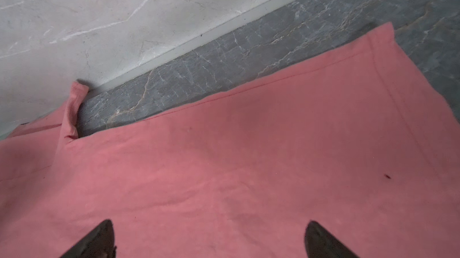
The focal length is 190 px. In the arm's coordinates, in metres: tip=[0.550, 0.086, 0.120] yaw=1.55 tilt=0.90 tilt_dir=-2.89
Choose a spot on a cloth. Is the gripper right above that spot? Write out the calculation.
Cloth: pixel (211, 180)
Spot straight below the gripper: (242, 216)
Error right in the image: about -0.030 m
Error up in the image: about 0.032 m
Image right, in the arm's axes = (cos(yaw), sin(yaw)) = (cos(1.55), sin(1.55)) = (0.021, 1.000)
Image up, in the arm's axes = (-sin(yaw), cos(yaw)) = (-1.000, 0.021)
Move = error right * image right + error up * image up = -0.030 * (0.021, 1.000) + 0.032 * (-1.000, 0.021) = (-0.033, -0.029) m
Goal = tip + move = (0.550, 0.086) + (-0.033, -0.029) = (0.517, 0.057) m
Distance to move = sqrt((-0.033)^2 + (-0.029)^2) = 0.044 m
Lined up (within 0.02 m)? 0.044 >= 0.02, so no
